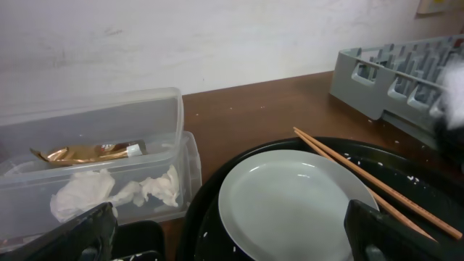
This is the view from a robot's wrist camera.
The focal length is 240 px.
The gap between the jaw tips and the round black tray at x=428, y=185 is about 35.5 cm.
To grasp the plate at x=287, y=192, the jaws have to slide right.
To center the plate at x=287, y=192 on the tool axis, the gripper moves 7.6 cm right and 14.4 cm down.
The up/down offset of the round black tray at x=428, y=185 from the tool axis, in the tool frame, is 13.7 cm down.
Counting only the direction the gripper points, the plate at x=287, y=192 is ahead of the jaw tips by 18.0 cm.
